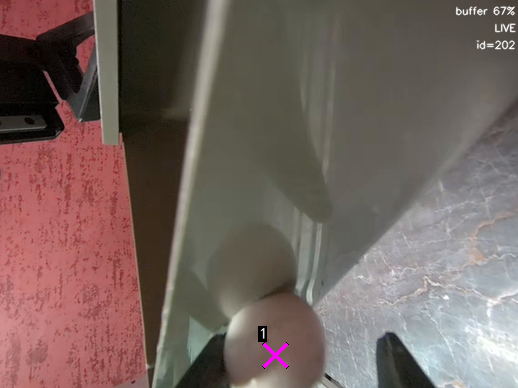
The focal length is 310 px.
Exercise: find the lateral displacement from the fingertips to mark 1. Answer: 7 mm left
